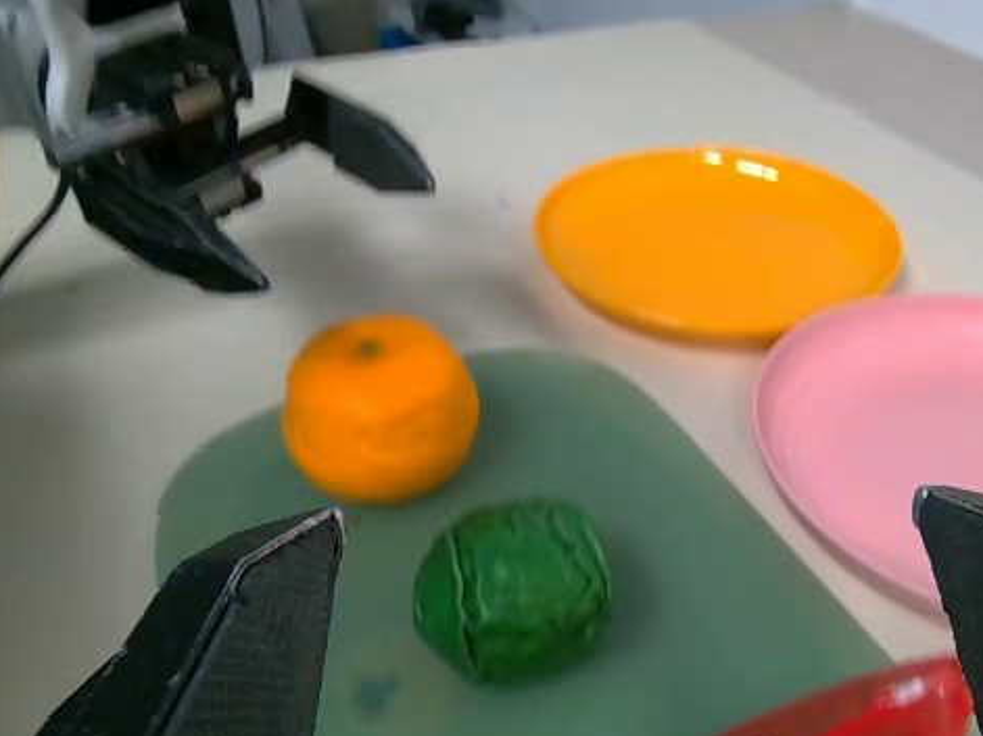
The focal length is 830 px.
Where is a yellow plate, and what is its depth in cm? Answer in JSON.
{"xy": [693, 242], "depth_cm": 46.5}
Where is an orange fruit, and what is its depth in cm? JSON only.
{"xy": [382, 393], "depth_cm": 27.8}
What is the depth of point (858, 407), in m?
0.359
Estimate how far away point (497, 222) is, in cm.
48.4
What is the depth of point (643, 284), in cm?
43.2
